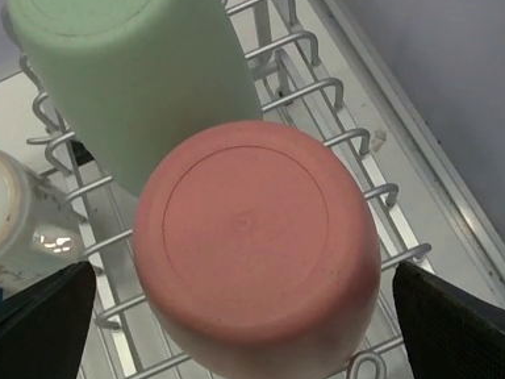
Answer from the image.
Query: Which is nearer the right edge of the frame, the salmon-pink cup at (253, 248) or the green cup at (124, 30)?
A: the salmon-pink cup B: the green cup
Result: A
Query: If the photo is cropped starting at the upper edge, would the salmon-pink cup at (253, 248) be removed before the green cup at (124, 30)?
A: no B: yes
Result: A
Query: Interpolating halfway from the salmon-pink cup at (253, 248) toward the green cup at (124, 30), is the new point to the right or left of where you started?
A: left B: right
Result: A
